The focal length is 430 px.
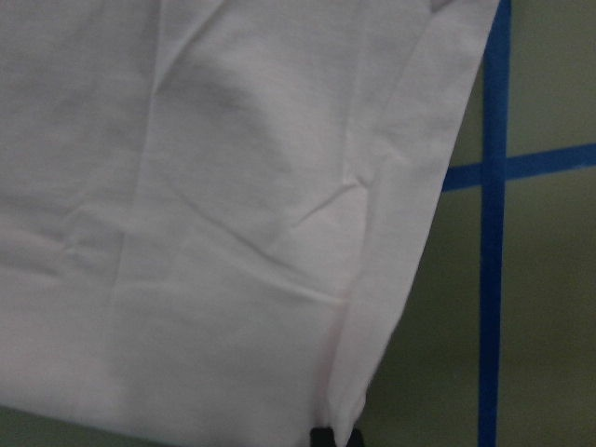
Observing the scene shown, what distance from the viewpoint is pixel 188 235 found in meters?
0.172

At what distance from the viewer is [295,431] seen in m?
0.184

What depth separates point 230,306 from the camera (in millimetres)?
176

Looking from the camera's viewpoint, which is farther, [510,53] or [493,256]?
[493,256]

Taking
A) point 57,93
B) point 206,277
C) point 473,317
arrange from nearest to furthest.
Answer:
point 57,93
point 206,277
point 473,317

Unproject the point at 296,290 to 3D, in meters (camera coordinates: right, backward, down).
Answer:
(-0.001, -0.174, 0.027)

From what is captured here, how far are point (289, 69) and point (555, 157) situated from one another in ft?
0.374

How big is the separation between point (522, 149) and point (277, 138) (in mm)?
99

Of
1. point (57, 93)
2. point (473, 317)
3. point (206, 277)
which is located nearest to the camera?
point (57, 93)

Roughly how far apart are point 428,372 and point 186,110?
15.9 centimetres

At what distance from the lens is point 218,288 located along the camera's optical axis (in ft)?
0.572

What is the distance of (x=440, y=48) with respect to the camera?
6.25 inches

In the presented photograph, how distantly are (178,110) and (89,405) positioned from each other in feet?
0.441

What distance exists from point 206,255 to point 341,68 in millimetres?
89

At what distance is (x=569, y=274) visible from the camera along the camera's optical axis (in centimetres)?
19.4

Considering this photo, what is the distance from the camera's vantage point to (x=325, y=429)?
167 mm

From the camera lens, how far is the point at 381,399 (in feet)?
0.676

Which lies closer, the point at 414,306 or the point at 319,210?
the point at 319,210

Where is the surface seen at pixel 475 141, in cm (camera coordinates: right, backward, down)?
(7.0, -17.0, -3.2)

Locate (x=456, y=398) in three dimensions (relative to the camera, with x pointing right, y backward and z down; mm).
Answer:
(77, -210, 86)

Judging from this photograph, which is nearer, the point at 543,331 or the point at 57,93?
the point at 57,93

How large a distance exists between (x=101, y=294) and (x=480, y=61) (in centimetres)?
17.4

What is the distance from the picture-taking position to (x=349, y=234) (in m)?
0.174
